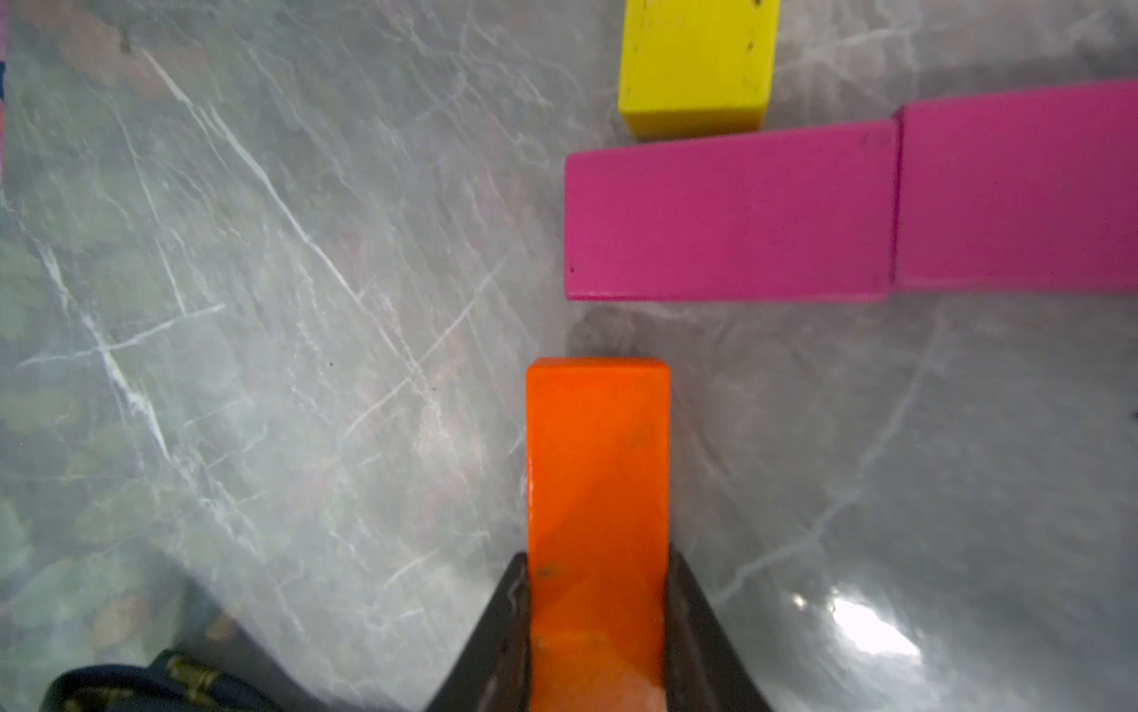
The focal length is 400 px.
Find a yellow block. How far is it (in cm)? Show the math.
Pixel: (697, 61)
Opposite edges: (620, 70), (773, 70)
Size in the image = 773 - 620 = 153 px
Physical size ≈ 2.6 cm
Depth = focal length · physical size / size in the image = 400 · 2.6 / 153 = 6.8 cm
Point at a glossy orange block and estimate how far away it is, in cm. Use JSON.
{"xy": [597, 468], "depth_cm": 7.9}
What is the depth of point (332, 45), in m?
0.106
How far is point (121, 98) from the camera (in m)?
0.129
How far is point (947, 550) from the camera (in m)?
0.076
